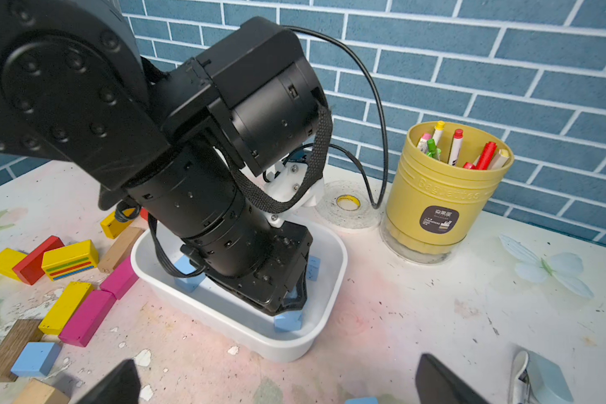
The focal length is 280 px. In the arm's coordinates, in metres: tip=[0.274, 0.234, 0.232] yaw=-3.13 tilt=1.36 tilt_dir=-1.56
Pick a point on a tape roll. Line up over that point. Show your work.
Tape roll: pixel (345, 208)
Going straight down, the gripper lands: below the image
Offset right in the image ≈ 0.127 m
Offset up in the image ≈ 0.341 m
Image right, in the arm's axes = (cos(yaw), sin(yaw)) = (cos(-3.13), sin(-3.13)) = (-1.000, -0.012)
Image up, in the arm's axes = (-sin(yaw), cos(yaw)) = (0.012, -1.000)
Move = offset right × image right + offset up × image up = 0.127 × (-1.000, -0.012) + 0.341 × (0.012, -1.000) = (-0.123, -0.343) m
New position = tip + move = (0.274, 0.234) + (-0.123, -0.343) = (0.151, -0.109) m
Distance to move = √((-0.123)² + (-0.343)²) = 0.364 m
Already lined up (within 0.02 m)? 0.364 ≥ 0.02, so no
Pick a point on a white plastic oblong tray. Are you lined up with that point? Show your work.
White plastic oblong tray: pixel (284, 349)
Going straight down, the gripper lands: below the image
Offset right in the image ≈ 0.011 m
Offset up in the image ≈ 0.087 m
Image right, in the arm's axes = (cos(yaw), sin(yaw)) = (cos(-3.13), sin(-3.13)) = (-1.000, -0.012)
Image up, in the arm's axes = (-sin(yaw), cos(yaw)) = (0.012, -1.000)
Move = offset right × image right + offset up × image up = 0.011 × (-1.000, -0.012) + 0.087 × (0.012, -1.000) = (-0.010, -0.087) m
New position = tip + move = (0.274, 0.234) + (-0.010, -0.087) = (0.264, 0.147) m
Distance to move = √((-0.010)² + (-0.087)²) = 0.088 m
Lined up (within 0.02 m)? 0.088 ≥ 0.02, so no
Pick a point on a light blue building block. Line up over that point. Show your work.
Light blue building block: pixel (36, 360)
Going straight down, the gripper lands: below the image
Offset right in the image ≈ -0.252 m
Offset up in the image ≈ 0.093 m
Image right, in the arm's axes = (cos(yaw), sin(yaw)) = (cos(-3.13), sin(-3.13)) = (-1.000, -0.012)
Image up, in the arm's axes = (-sin(yaw), cos(yaw)) = (0.012, -1.000)
Move = offset right × image right + offset up × image up = -0.252 × (-1.000, -0.012) + 0.093 × (0.012, -1.000) = (0.253, -0.090) m
New position = tip + move = (0.274, 0.234) + (0.253, -0.090) = (0.527, 0.144) m
Distance to move = √(0.253² + (-0.090)²) = 0.269 m
Already lined up (within 0.02 m)? 0.269 ≥ 0.02, so no
